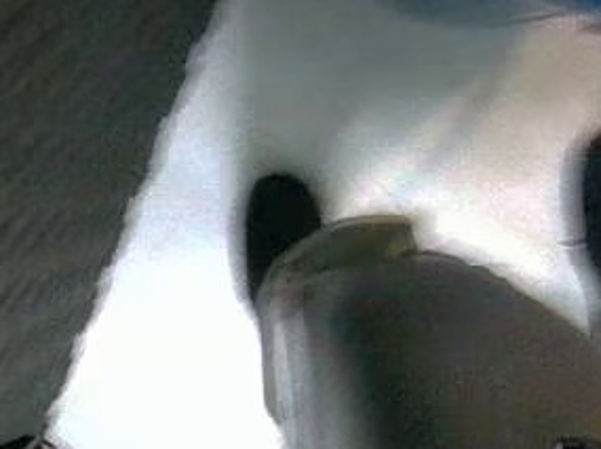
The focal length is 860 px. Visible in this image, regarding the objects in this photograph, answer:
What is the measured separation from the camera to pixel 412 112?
2.051ft

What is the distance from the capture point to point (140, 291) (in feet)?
2.043

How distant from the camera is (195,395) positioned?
0.636m

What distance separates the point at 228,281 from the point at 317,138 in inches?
4.72

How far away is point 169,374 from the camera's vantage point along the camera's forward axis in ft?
2.076

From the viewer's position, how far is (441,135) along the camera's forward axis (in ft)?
2.057

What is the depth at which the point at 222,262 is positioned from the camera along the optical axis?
62.3cm

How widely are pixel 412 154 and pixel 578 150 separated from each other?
117 mm

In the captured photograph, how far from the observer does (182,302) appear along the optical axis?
0.625 metres

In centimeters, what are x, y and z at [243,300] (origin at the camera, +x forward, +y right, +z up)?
(62.8, -4.2, -5.6)

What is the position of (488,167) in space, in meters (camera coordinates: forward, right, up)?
(0.629, 0.132, 0.039)

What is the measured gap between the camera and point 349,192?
626 mm

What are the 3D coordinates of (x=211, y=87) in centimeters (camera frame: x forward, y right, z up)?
(60.9, -6.2, 9.4)

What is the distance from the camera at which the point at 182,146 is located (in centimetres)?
61.2

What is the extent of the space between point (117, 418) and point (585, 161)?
1.281ft
